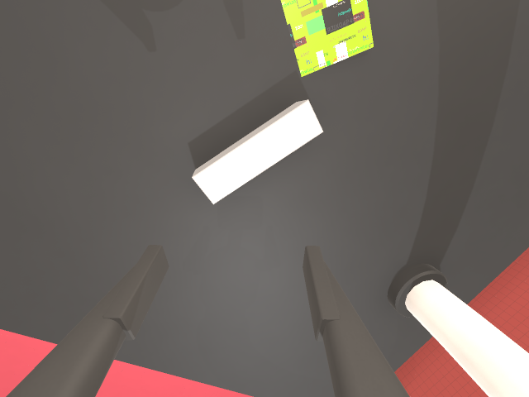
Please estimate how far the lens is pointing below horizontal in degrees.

67°.

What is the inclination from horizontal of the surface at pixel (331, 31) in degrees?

8°.

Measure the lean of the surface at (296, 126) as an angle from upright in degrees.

90°.

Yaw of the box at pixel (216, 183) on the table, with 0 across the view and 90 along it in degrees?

32°.

